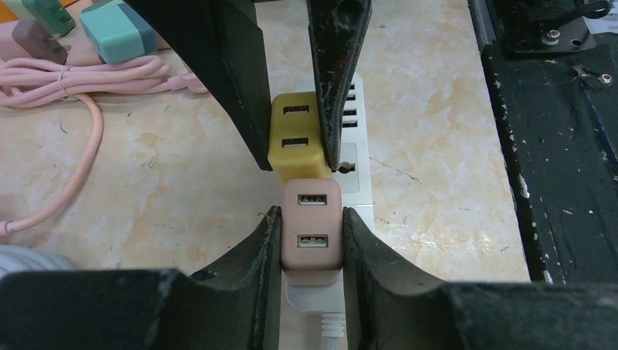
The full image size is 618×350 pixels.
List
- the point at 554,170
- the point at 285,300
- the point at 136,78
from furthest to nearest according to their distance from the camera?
the point at 136,78
the point at 554,170
the point at 285,300

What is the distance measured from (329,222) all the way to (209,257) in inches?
4.45

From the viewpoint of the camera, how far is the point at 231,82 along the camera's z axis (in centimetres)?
11.2

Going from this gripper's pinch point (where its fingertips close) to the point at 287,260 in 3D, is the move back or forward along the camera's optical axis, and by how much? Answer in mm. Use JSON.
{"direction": "back", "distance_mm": 28}

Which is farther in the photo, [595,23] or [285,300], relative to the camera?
[595,23]

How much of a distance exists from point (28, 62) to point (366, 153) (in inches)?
12.49

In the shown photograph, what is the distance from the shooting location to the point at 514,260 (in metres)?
0.19

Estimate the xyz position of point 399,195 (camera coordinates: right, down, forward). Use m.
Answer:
(0.059, 0.014, 0.217)

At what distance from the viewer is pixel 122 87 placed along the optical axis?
0.867ft

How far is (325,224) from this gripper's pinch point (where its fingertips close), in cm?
2.2

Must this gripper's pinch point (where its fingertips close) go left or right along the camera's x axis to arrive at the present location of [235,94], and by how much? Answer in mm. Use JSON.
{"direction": "left", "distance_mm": 29}

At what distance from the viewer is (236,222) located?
0.22 metres

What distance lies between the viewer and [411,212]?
211 mm

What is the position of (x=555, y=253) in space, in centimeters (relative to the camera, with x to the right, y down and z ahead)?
(14.7, 4.8, 18.9)

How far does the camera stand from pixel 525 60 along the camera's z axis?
10.49 inches

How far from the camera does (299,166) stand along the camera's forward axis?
13.9 cm

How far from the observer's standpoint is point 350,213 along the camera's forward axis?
135mm

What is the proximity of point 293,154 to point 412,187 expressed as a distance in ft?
0.38

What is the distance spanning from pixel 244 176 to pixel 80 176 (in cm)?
12.5

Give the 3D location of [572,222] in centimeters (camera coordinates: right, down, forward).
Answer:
(16.4, 3.0, 19.7)

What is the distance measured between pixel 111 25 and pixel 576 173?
37.2 centimetres

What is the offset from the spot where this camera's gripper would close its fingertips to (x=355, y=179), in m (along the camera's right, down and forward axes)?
(0.025, -0.017, 0.041)

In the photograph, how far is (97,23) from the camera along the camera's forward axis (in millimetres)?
257

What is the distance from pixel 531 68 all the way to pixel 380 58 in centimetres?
12.6

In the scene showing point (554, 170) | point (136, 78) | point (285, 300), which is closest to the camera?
point (285, 300)

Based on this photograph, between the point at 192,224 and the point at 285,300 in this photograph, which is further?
the point at 192,224
